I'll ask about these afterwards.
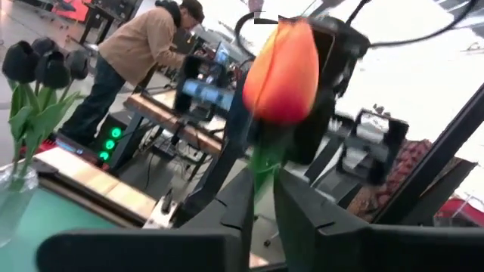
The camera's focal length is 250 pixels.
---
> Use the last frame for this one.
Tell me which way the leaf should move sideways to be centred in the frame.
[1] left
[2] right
2
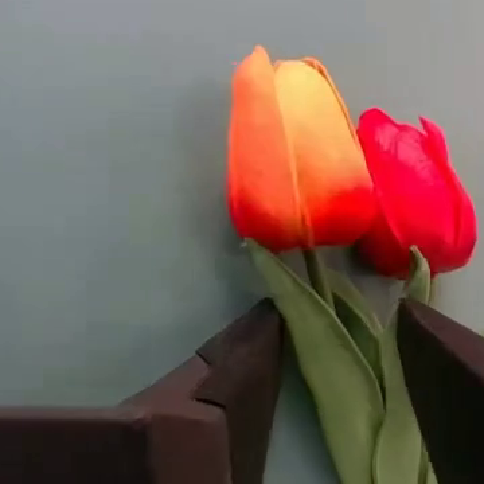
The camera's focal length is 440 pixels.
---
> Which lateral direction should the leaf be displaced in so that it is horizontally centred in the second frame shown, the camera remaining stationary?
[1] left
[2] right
1
